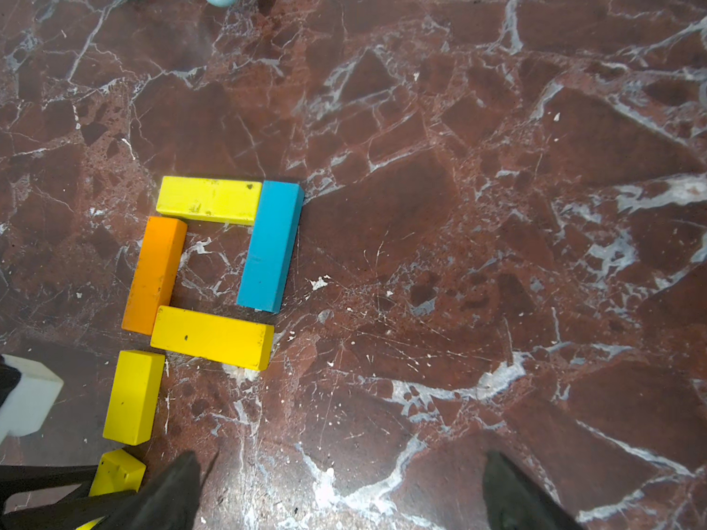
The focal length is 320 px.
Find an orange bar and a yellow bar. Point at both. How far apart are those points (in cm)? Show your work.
Orange bar: at (154, 276), depth ≈ 25.0 cm
Yellow bar: at (209, 200), depth ≈ 25.0 cm
Offset in the image plane ≈ 7.0 cm
Depth offset = 25.0 − 25.0 = 0.0 cm
Total distance = √(offset in the image plane² + depth offset²) = √(7.0² + 0.0²) = 7.0 cm
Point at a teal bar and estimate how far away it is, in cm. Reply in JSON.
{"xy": [270, 247], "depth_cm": 23.2}
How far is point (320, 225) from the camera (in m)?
0.243
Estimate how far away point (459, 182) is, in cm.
22.6
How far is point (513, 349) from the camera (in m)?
0.202
